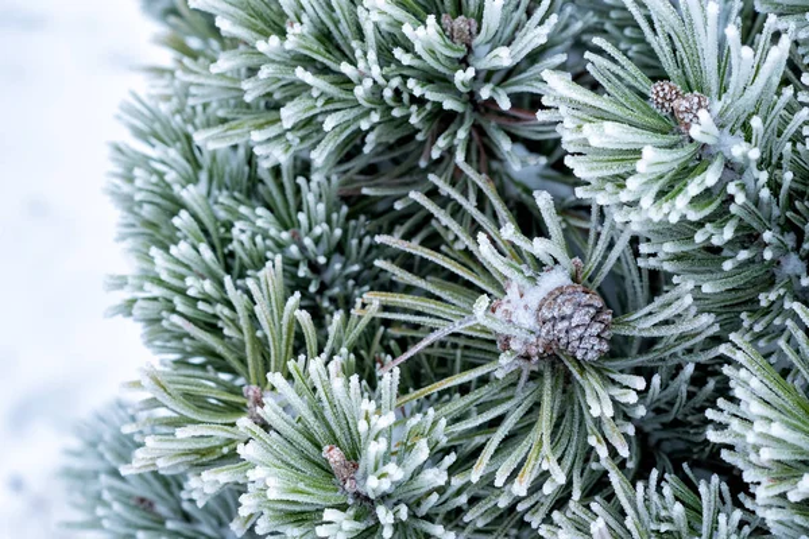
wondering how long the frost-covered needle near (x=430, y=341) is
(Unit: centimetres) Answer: 3.9 centimeters
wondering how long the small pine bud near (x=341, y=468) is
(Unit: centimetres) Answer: 1.8 centimeters
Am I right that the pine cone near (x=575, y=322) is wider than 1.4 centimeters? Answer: yes
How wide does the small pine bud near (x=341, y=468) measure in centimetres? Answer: 0.8 centimeters
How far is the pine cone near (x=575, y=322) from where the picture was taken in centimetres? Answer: 47.2 centimeters
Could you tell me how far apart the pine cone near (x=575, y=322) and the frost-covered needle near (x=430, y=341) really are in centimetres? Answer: 5.2 centimeters
